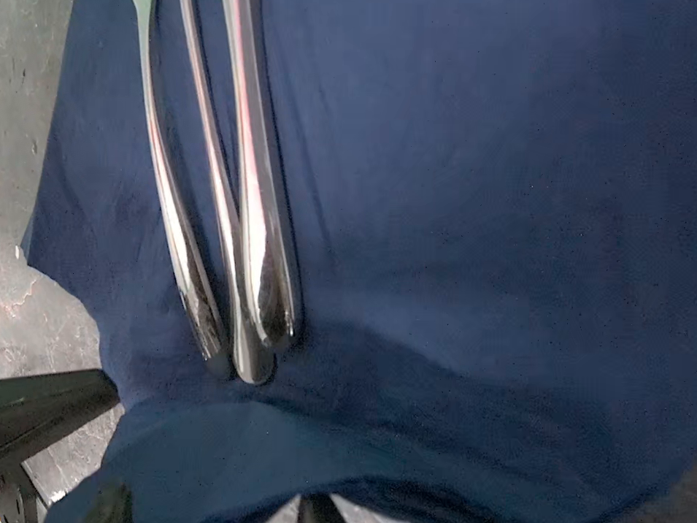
Operator: How far does the camera sit from the spot at pixel 664,505, in inches? Leave out the unit.
Robot: 4
Operator: What is the depth value of the spot at pixel 582,7, in inches? Leave out the unit.
Robot: 3
Operator: What's the range from the camera to the spot at pixel 225,36, in inches? Leave out the unit.
Robot: 5
Operator: What is the distance between the camera and the spot at pixel 244,291, in inches? Leave out the unit.
Robot: 5
Operator: Which is at a greater distance from the camera, the spot at pixel 533,24 or the spot at pixel 406,307?
Robot: spot at pixel 406,307
Operator: Please report the distance between the lens and the spot at pixel 535,293. Measure in inches. Leave out the unit.
Robot: 3
Operator: In three-dimensional space, how far apart are the spot at pixel 533,24 and the spot at pixel 664,505, in inches? Leave out the unit.
Robot: 3
